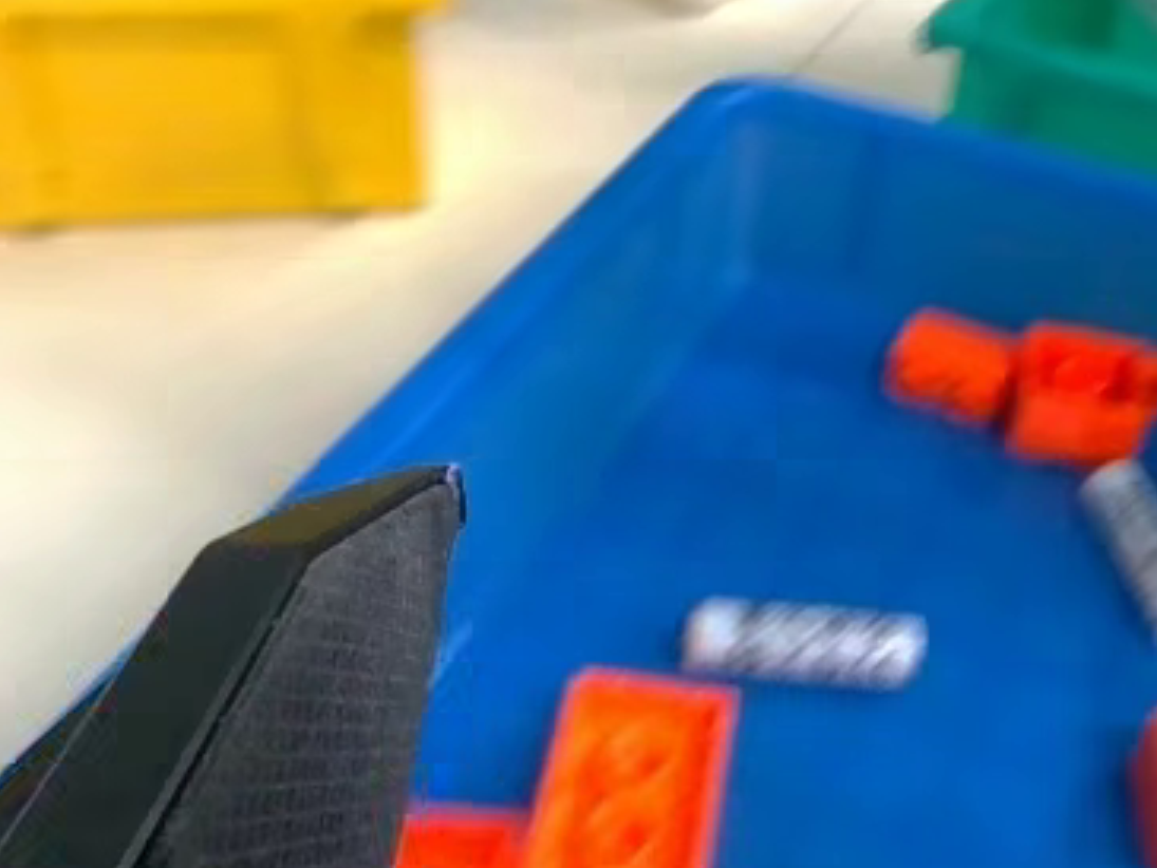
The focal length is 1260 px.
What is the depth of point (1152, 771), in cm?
23.3
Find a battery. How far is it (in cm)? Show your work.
Position in the image: (794, 644)
Edges: (683, 634), (923, 653)
Span in pixels = sqrt((923 - 683)^2 + (653 - 634)^2) = 241 px
Physical span: about 4.8 cm
Distance = focal length * physical span / span in pixels = 1260 * 4.8 / 241 = 25.1 cm
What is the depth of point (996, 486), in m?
0.307
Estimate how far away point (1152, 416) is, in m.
0.332
